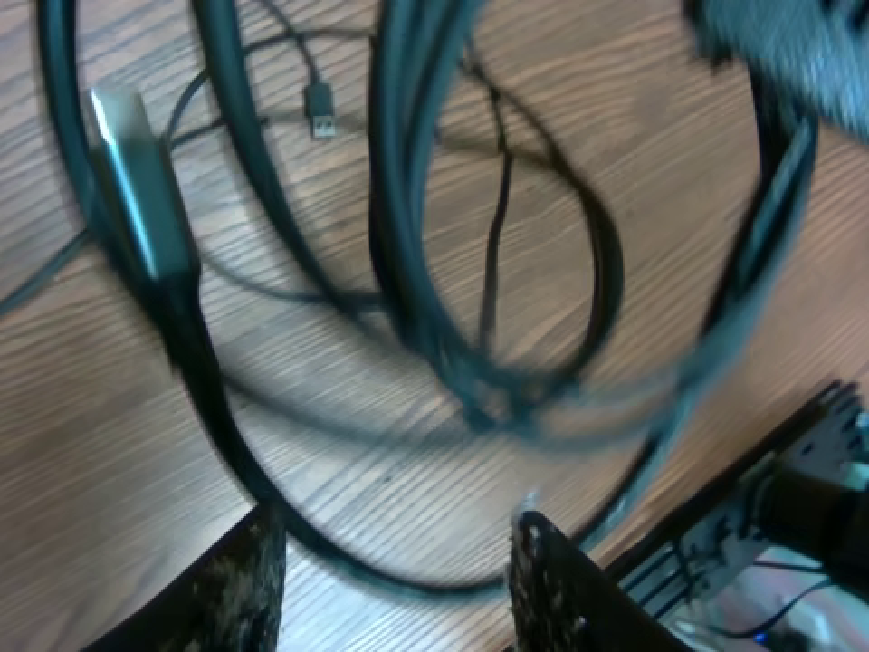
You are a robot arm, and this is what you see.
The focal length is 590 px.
Query: From the wrist camera, does the small plug show up left or right of the gripper?
A) right
B) left
Result: B)
Query: What's the image-vertical offset of the small plug from the gripper's line in the wrist camera?
A) down by 1.7 inches
B) up by 1.7 inches
Result: B)
